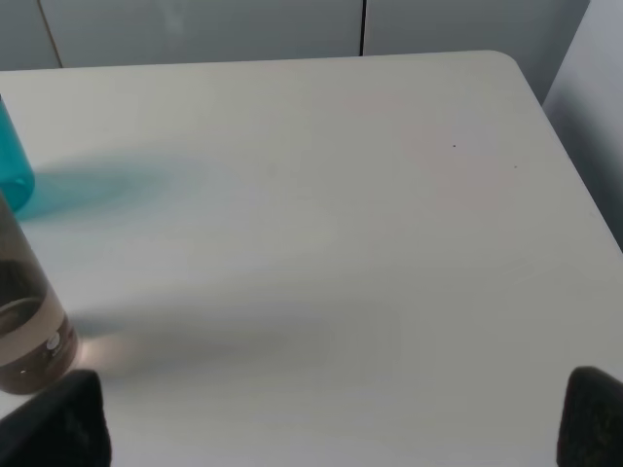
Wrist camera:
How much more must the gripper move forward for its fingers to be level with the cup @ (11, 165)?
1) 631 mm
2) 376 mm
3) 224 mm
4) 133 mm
2
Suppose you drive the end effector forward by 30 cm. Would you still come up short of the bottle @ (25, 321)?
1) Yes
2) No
2
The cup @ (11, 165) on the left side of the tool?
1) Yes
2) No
1
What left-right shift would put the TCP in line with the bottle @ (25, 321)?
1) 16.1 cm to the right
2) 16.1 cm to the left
2
